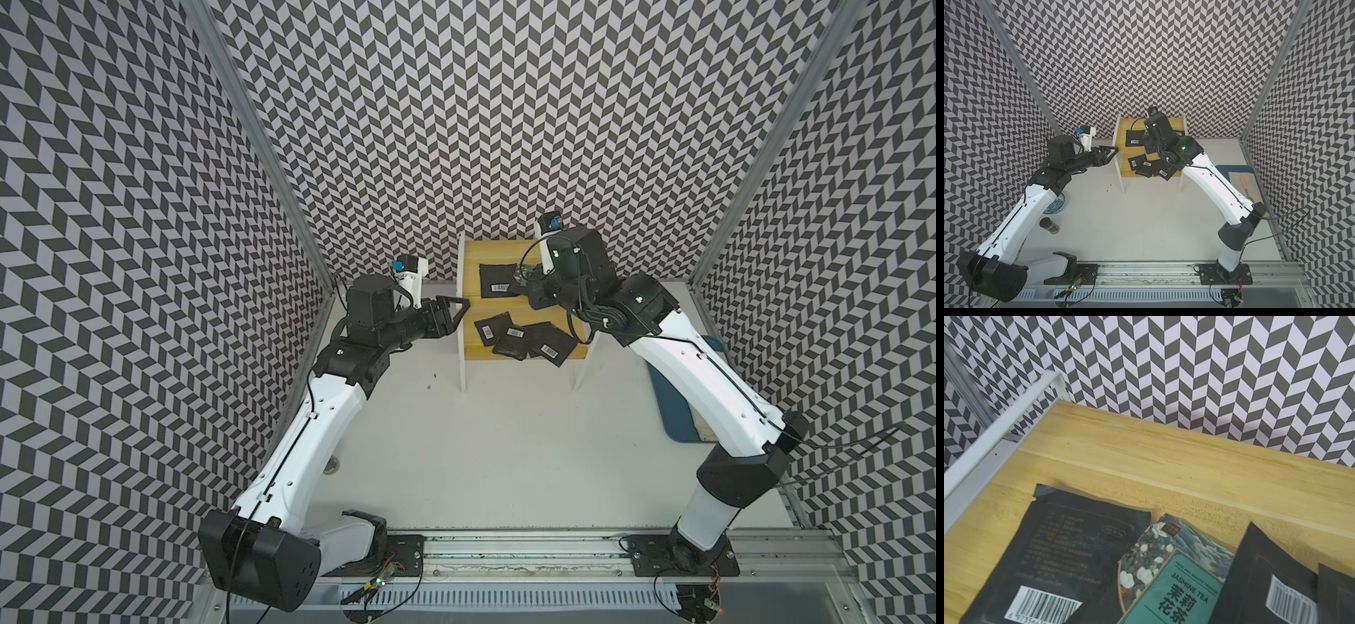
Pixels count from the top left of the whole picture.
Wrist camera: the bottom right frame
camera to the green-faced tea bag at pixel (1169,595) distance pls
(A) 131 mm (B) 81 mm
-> (A)
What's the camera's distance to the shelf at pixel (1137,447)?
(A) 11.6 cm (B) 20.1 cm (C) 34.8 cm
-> (B)
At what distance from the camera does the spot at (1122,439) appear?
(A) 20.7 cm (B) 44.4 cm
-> (A)
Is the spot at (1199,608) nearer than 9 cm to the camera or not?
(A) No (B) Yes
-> (A)
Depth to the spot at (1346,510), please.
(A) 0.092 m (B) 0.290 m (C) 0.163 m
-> (C)
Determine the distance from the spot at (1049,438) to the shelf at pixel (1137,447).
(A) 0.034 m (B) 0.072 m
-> (B)
